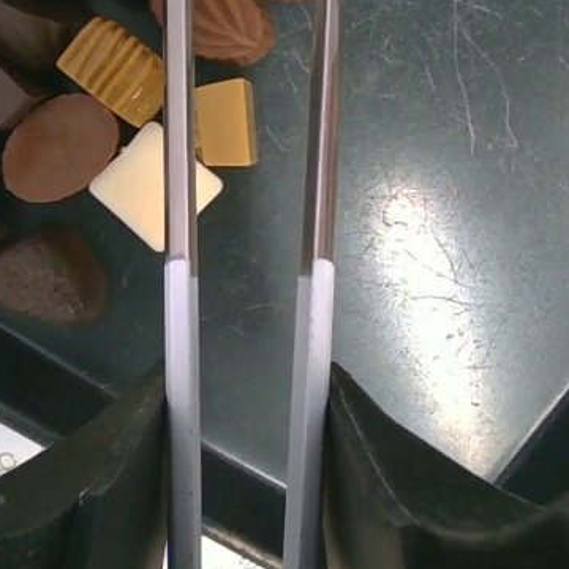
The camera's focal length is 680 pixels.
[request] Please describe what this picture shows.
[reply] Two long gripper fingers extend over a dark, scratched surface, with several brown, tan and cream chocolate-like pieces gathered at the upper left.
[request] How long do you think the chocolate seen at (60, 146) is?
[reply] I'd put the chocolate seen at (60, 146) at 0.035 meters.
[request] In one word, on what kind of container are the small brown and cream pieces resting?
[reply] Tray
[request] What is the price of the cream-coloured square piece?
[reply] The photo cannot tell.
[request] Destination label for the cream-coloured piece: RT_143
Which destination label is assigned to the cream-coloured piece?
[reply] The assigned destination label is RT_143.
